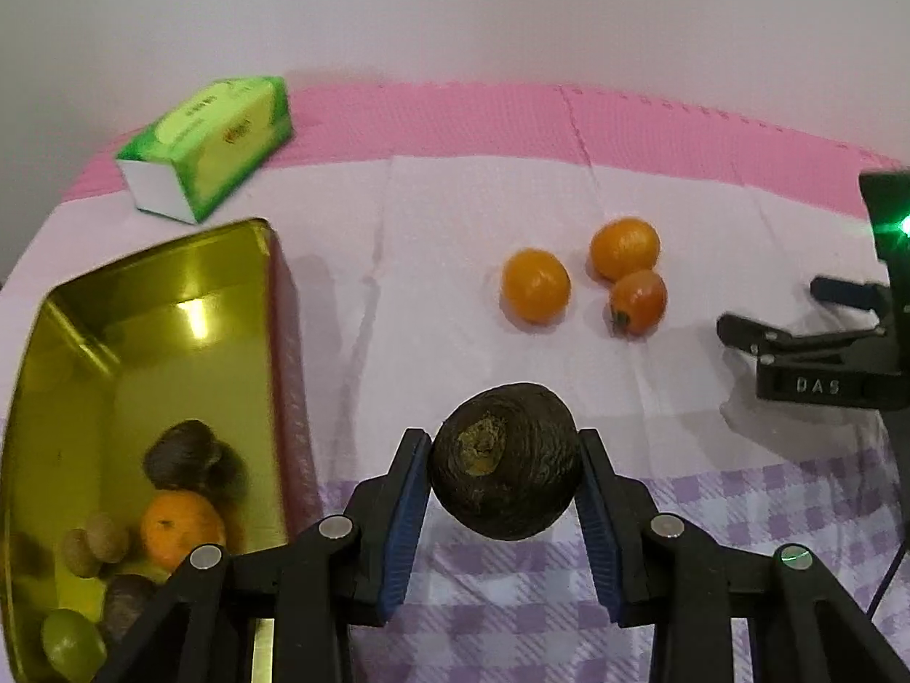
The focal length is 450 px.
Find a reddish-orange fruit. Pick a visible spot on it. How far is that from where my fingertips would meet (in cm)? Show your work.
Where the fingertips would meet: pixel (501, 444), depth ≈ 13.1 cm
Reddish-orange fruit: pixel (640, 293), depth ≈ 21.8 cm
Ahead = object depth − fingertip depth = 21.8 − 13.1 = 8.7 cm
Right of the fingertips ≈ 6.9 cm
Down from the fingertips ≈ -5.1 cm
Distance = √(ahead² + right² + down²) = √(8.7² + 6.9² + (-5.1)²) = 12.2 cm
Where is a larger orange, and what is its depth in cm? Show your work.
Position in the image: (535, 283)
Opposite edges: (512, 257), (559, 314)
Size in the image = √((559 − 512)² + (314 − 257)²) = 74 px
Physical size ≈ 3.7 cm
Distance from the camera = focal length × physical size / size in the image = 450 × 3.7 / 74 = 22.5 cm
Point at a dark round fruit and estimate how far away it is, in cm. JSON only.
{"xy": [506, 457], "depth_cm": 10.1}
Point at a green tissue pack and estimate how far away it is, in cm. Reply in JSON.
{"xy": [183, 165], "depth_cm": 23.6}
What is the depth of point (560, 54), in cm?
38.9
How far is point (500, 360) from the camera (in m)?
0.220
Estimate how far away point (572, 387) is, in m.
0.214
